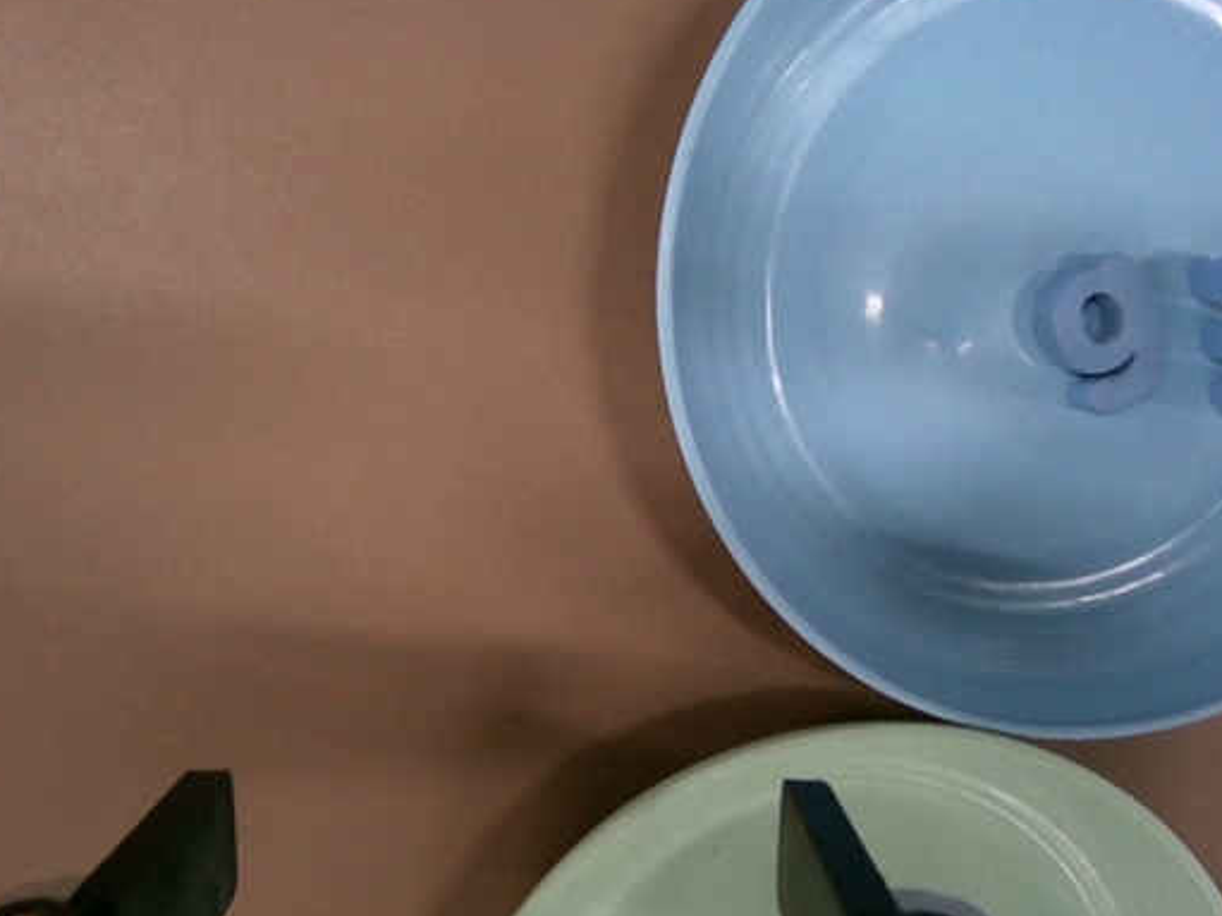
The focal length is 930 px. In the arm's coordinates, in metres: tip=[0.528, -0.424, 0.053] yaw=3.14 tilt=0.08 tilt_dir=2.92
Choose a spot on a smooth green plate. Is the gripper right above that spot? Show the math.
Smooth green plate: at (658, 905)
Going straight down, the gripper lands at: (504, 706)
Offset right in the image: about 0.037 m
Offset up in the image: about -0.052 m
Image right, in the arm's axes = (cos(yaw), sin(yaw)) = (cos(3.14), sin(3.14)) = (-1.000, 0.002)
Image up, in the arm's axes = (-sin(yaw), cos(yaw)) = (-0.002, -1.000)
Move = offset right * image right + offset up * image up = 0.037 * (-1.000, 0.002) + (-0.052) * (-0.002, -1.000) = (-0.037, 0.052) m
Goal = tip + move = (0.528, -0.424) + (-0.037, 0.052) = (0.491, -0.372) m
Distance to move = sqrt((-0.037)^2 + 0.052^2) = 0.064 m
Lined up (within 0.02 m)? 0.064 >= 0.02, so no
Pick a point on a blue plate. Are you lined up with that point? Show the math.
Blue plate: at (976, 89)
Going straight down, the gripper lands at: (504, 706)
Offset right in the image: about 0.111 m
Offset up in the image: about 0.141 m
Image right, in the arm's axes = (cos(yaw), sin(yaw)) = (cos(3.14), sin(3.14)) = (-1.000, 0.002)
Image up, in the arm's axes = (-sin(yaw), cos(yaw)) = (-0.002, -1.000)
Move = offset right * image right + offset up * image up = 0.111 * (-1.000, 0.002) + 0.141 * (-0.002, -1.000) = (-0.111, -0.141) m
Goal = tip + move = (0.528, -0.424) + (-0.111, -0.141) = (0.417, -0.565) m
Distance to move = sqrt((-0.111)^2 + (-0.141)^2) = 0.179 m
Lined up (within 0.02 m)? 0.179 >= 0.02, so no
